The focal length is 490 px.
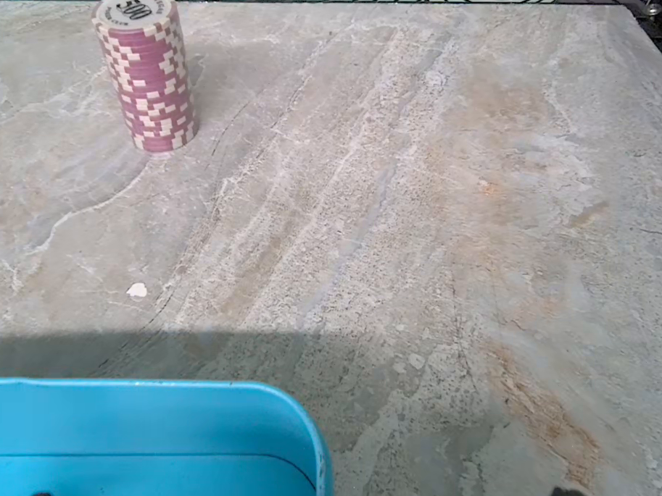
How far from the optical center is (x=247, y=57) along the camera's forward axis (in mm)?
325

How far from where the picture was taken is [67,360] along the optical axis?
0.624 feet

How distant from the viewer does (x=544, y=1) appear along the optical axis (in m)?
0.428

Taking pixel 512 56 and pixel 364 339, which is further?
pixel 512 56

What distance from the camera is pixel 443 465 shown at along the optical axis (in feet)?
0.575

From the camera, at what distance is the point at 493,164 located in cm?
27.2

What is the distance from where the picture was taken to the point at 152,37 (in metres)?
0.220

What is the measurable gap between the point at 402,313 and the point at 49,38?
0.307 meters

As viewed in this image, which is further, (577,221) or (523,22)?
(523,22)

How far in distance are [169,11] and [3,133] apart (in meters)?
0.128

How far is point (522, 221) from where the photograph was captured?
248 mm

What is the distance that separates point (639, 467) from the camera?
18.0cm

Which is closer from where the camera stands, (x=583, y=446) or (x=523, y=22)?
(x=583, y=446)

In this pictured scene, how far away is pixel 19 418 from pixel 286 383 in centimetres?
9.0

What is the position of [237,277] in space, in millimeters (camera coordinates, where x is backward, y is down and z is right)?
(-219, 12, -42)

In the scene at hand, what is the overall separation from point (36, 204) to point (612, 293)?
275mm

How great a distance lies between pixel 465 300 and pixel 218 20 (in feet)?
0.869

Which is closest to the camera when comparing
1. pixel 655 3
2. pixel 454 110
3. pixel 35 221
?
pixel 35 221

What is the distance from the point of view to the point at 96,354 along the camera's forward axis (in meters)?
0.193

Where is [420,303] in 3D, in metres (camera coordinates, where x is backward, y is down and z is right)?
(-0.216, 0.022, 0.038)

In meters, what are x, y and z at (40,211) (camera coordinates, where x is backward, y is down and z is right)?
(-0.236, -0.017, -0.146)

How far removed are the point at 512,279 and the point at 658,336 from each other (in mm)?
59

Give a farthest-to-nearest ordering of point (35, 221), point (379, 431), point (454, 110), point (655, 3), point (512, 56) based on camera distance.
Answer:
point (655, 3) → point (512, 56) → point (454, 110) → point (35, 221) → point (379, 431)
